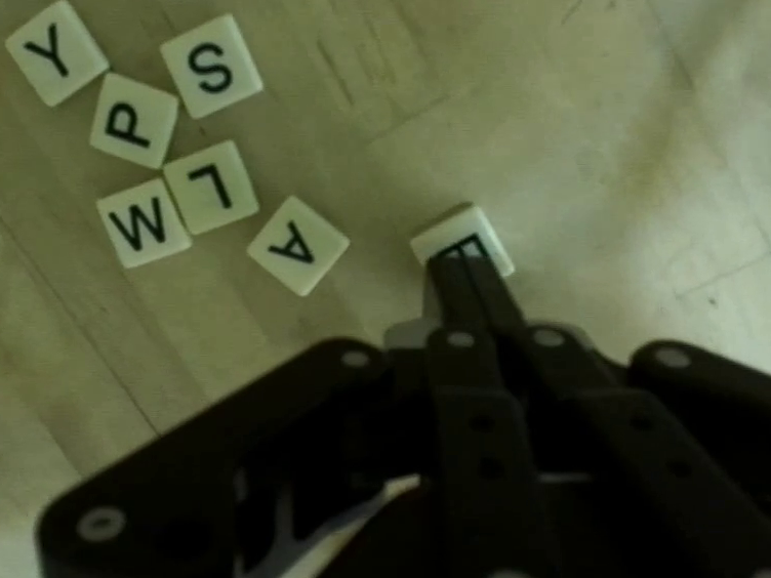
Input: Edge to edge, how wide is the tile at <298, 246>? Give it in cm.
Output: 1.9 cm
